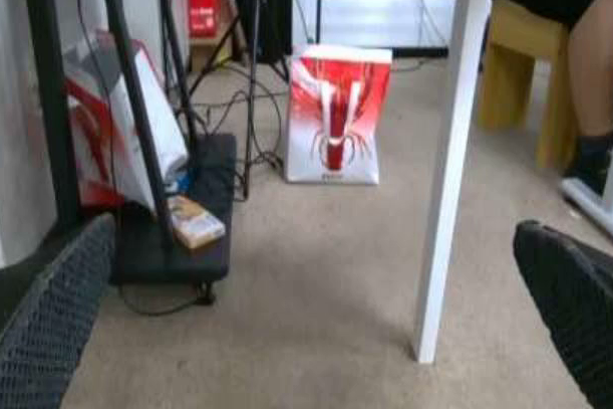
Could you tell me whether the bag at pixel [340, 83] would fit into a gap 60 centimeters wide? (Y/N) Y
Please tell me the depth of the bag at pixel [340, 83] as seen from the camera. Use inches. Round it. 55 inches
